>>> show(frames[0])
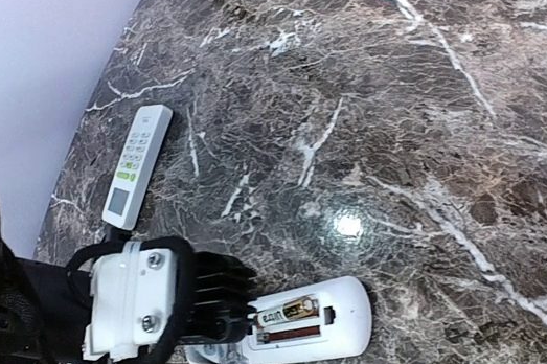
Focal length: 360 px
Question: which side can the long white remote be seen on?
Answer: left

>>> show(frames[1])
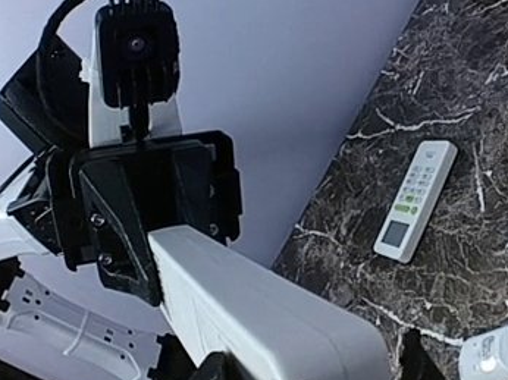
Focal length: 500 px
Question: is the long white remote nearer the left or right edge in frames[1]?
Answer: right

